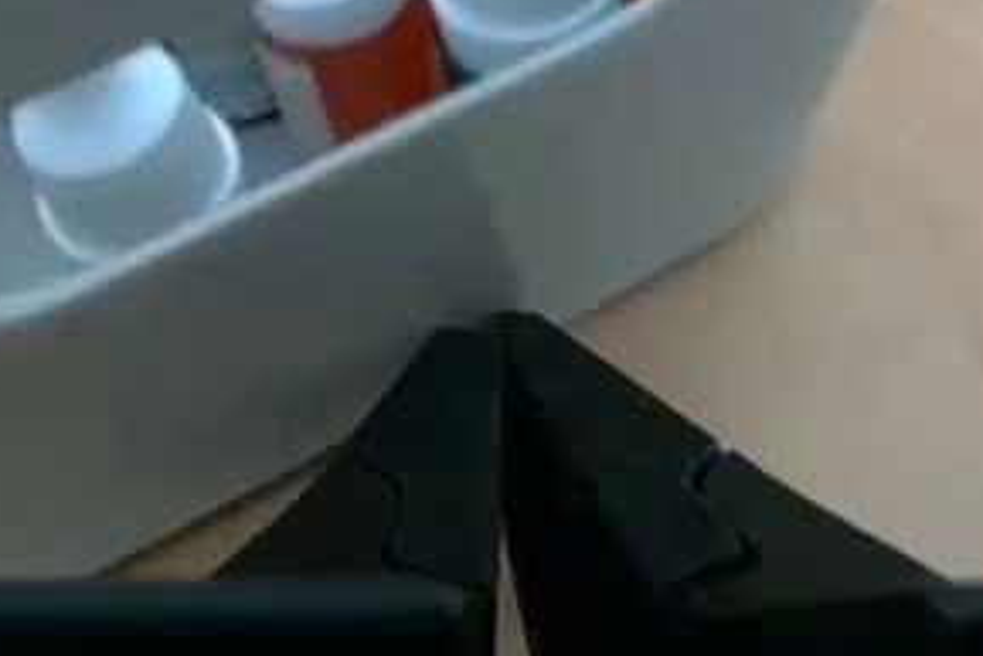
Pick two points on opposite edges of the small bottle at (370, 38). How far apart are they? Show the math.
Physical size ≈ 1.7 cm
Opposite edges: (271, 78), (429, 15)
Size in the image = √((429 - 271)² + (78 - 15)²) = 170 px
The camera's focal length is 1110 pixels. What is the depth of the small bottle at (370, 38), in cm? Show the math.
Depth = focal length · physical size / size in the image = 1110 · 1.7 / 170 = 11.1 cm
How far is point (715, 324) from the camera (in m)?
0.12
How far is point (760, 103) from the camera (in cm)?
10.5
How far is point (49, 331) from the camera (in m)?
0.08
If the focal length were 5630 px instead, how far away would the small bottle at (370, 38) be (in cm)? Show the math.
Depth = focal length · physical size / size in the image = 5630 · 1.7 / 170 = 56.3 cm
